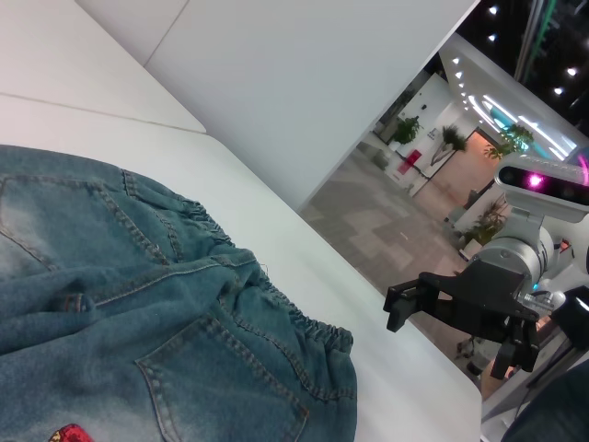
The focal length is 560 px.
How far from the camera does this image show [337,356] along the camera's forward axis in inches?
19.35

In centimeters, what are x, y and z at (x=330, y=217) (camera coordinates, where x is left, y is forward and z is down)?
(-24.3, 319.5, -3.4)

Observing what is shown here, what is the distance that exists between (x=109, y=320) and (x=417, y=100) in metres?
5.170

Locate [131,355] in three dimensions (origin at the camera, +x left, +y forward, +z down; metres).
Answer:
(0.097, 0.349, 0.082)

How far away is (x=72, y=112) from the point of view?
2.019 feet

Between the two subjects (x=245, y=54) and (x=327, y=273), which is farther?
(x=245, y=54)

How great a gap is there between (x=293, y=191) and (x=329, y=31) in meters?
0.270

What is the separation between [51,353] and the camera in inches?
11.24

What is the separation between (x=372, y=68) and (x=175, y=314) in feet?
2.154

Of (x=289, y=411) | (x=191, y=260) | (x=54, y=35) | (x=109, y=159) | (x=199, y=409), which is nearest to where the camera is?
(x=199, y=409)

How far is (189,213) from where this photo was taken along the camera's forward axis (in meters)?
0.562

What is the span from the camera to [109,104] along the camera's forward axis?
717 millimetres

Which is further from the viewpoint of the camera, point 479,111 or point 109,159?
point 479,111

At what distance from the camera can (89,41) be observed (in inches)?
34.64

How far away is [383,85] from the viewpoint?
0.910 m

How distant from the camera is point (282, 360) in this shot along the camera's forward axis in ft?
1.520

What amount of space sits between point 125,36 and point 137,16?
0.139ft
